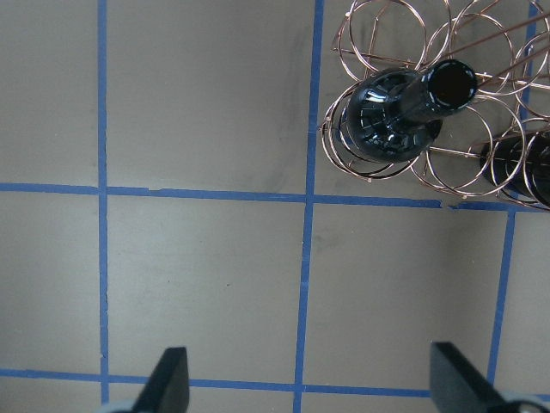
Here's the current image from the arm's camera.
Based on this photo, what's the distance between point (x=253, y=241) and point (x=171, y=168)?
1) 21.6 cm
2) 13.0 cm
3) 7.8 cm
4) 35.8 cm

2

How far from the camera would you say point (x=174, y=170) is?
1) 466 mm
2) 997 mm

1

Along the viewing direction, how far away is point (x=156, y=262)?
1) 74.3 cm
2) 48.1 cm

2

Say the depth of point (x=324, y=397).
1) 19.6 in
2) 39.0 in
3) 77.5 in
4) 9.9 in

1

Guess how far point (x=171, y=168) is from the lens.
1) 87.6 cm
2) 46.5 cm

2

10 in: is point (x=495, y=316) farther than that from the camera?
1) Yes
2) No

1

